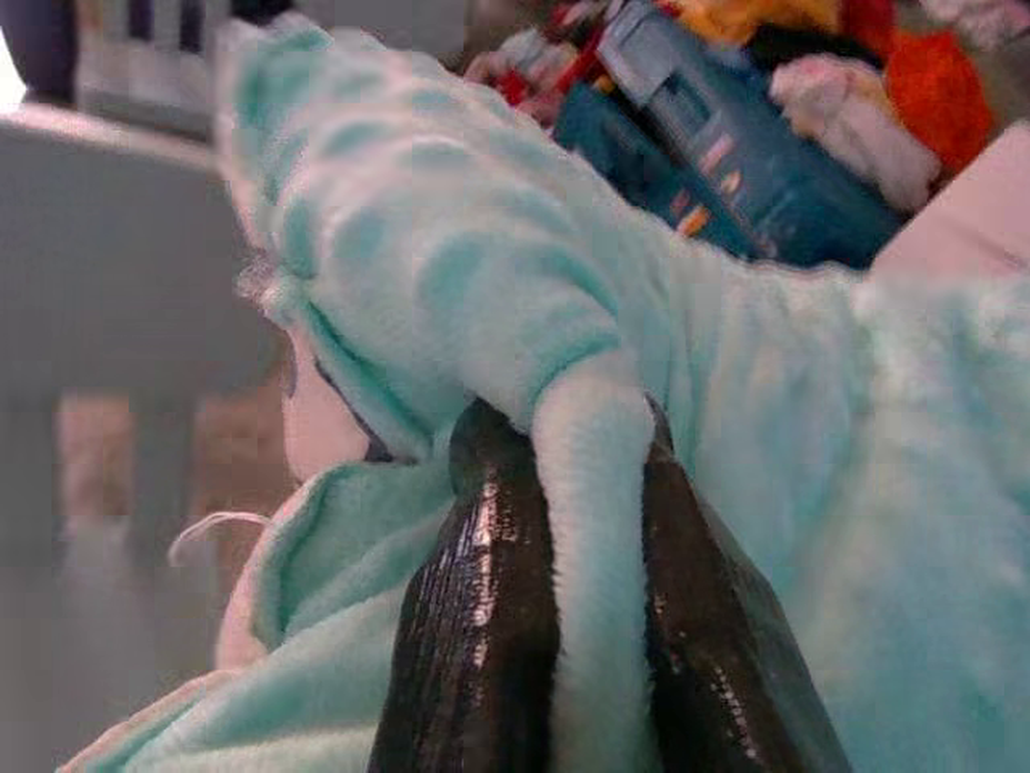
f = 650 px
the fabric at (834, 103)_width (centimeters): 9.7
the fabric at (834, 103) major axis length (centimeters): 24.6
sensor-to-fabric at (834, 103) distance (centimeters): 81.1
